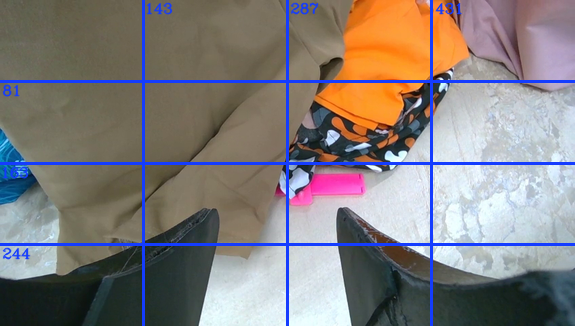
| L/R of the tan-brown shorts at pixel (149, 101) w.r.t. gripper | left |
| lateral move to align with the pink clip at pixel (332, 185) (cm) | right by 5.6 |
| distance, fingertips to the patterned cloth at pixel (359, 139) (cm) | 22.0 |
